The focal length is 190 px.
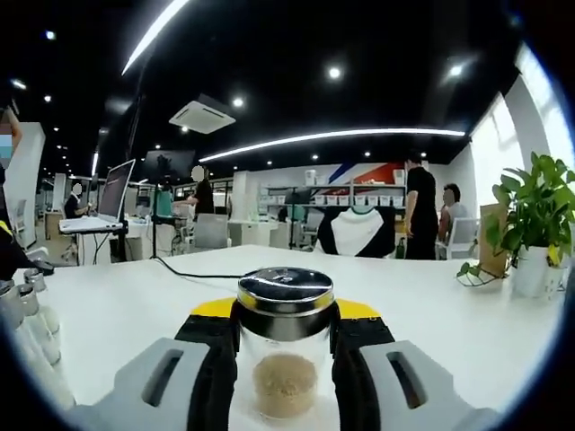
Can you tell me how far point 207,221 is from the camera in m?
2.456

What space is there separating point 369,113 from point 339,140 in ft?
4.568

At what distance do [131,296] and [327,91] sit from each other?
3.310m

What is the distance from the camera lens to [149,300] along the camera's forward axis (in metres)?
0.280

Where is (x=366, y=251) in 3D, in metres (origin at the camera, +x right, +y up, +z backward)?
(0.397, -0.178, -0.859)

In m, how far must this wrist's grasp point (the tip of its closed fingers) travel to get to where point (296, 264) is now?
0.588

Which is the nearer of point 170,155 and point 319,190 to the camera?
point 170,155

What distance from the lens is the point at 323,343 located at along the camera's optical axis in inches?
3.56

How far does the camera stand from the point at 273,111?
3.240m

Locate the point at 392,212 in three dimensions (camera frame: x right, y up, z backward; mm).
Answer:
(533, 16, -838)

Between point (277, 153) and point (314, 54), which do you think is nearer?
point (314, 54)

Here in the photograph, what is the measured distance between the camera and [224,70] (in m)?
2.014

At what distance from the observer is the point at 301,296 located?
0.286 ft

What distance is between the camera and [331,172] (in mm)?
5259

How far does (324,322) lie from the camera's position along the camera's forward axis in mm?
88

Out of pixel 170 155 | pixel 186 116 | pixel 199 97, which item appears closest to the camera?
pixel 170 155

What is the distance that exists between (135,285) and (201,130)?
11.710ft

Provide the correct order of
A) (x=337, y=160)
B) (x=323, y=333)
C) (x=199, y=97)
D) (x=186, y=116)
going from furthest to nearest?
(x=337, y=160), (x=186, y=116), (x=199, y=97), (x=323, y=333)

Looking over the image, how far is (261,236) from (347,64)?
3.143 m

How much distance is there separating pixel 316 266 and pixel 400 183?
4.403 m

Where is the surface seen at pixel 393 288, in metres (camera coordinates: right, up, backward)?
(0.286, -0.192, -0.412)

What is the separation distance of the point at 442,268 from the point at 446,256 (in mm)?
1498

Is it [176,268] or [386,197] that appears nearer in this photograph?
[176,268]

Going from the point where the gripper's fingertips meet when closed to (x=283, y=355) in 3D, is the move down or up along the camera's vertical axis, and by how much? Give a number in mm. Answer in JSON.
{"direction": "down", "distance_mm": 19}

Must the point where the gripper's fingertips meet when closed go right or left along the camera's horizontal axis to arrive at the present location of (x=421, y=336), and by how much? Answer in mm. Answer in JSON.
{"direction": "right", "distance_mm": 202}

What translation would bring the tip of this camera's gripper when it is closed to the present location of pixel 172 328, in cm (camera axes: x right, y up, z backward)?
(-18.5, -11.8, -8.7)

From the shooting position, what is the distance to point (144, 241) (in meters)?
1.567
